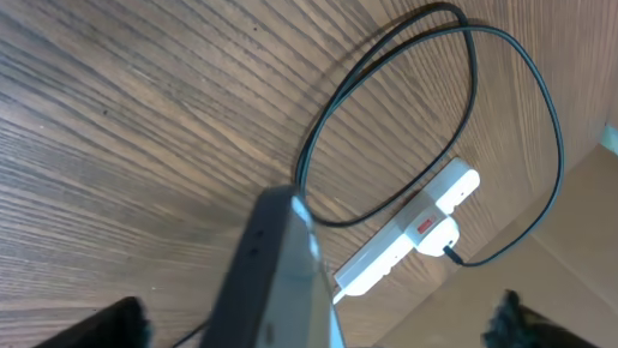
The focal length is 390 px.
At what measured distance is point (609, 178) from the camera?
685 mm

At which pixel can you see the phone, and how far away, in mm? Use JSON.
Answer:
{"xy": [273, 307], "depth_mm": 56}

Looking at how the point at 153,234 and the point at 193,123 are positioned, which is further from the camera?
the point at 153,234

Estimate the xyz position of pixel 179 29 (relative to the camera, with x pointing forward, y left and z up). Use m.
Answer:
(0.191, 0.062, 0.069)

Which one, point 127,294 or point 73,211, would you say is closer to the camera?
point 73,211

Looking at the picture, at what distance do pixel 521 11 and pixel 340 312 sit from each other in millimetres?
440

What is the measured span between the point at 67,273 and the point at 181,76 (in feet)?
0.50

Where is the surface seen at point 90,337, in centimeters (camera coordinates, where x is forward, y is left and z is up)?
(7.4, 4.1, -3.1)

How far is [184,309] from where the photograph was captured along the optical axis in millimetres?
349

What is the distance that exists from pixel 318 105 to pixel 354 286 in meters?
0.27

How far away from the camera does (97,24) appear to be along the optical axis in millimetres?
172

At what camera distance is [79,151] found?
20.6 cm

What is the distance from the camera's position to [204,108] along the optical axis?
22.7 centimetres

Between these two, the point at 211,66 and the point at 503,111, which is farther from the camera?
the point at 503,111

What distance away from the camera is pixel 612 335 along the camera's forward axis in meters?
0.61

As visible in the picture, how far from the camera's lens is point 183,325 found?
1.201 feet

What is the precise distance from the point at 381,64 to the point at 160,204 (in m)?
0.18

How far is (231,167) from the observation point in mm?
267
